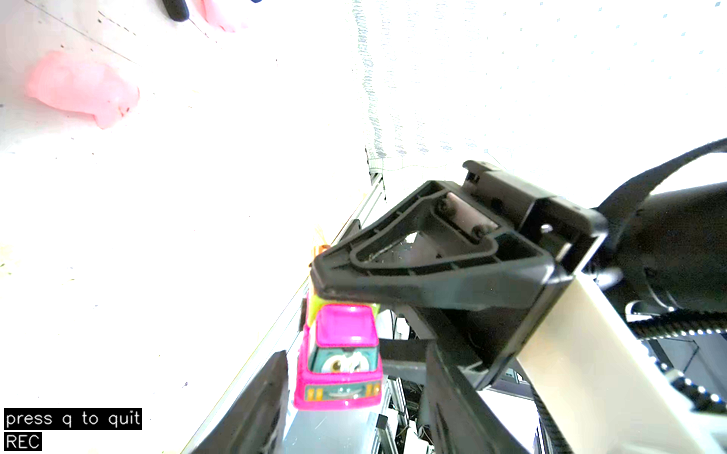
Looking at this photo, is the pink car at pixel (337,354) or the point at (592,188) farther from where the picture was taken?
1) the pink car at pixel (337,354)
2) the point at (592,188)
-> 2
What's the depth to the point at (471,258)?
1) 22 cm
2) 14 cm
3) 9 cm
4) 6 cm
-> 3
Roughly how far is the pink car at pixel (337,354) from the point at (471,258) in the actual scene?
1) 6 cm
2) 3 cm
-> 1
